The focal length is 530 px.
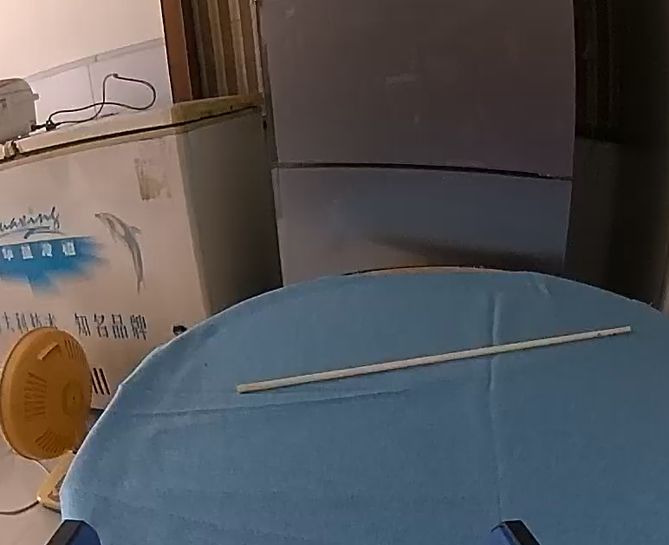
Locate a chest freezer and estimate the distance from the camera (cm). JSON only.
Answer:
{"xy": [81, 246], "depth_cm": 128.3}

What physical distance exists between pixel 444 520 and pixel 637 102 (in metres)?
1.275

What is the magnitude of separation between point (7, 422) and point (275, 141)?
858mm

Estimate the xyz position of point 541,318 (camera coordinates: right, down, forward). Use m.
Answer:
(0.306, 0.057, 0.745)

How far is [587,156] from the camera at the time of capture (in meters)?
1.496

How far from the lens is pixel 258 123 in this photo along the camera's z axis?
1439 millimetres

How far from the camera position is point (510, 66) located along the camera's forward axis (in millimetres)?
864

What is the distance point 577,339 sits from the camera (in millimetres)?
683

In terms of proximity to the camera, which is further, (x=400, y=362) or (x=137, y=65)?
(x=137, y=65)

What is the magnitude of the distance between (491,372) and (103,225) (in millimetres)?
1021

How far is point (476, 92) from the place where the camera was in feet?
2.939

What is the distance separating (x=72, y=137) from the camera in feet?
3.843

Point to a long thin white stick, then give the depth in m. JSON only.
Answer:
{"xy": [434, 359], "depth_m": 0.647}

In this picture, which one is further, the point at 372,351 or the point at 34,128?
the point at 34,128

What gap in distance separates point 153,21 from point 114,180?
82.9 cm

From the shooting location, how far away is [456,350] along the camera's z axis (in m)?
0.668

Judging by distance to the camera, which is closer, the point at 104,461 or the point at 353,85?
the point at 104,461

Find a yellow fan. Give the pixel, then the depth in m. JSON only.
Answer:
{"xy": [42, 403], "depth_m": 1.102}

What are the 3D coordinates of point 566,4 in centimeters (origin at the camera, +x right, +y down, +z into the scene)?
(40.9, -49.0, 79.6)

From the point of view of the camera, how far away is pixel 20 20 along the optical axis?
1737 mm
